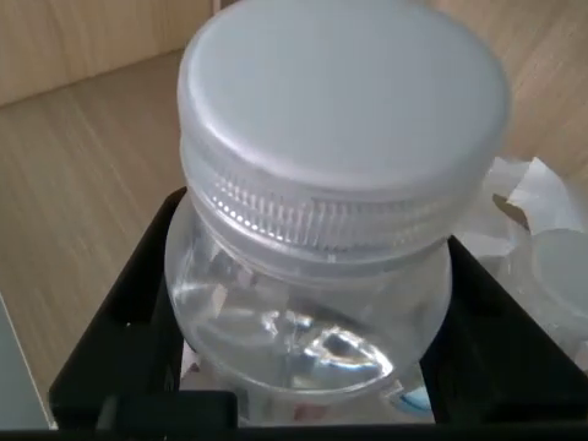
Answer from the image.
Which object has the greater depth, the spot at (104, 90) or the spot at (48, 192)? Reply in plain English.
The spot at (104, 90) is more distant.

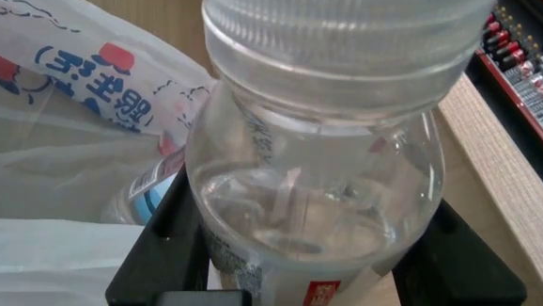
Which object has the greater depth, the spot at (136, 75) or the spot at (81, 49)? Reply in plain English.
The spot at (136, 75) is more distant.

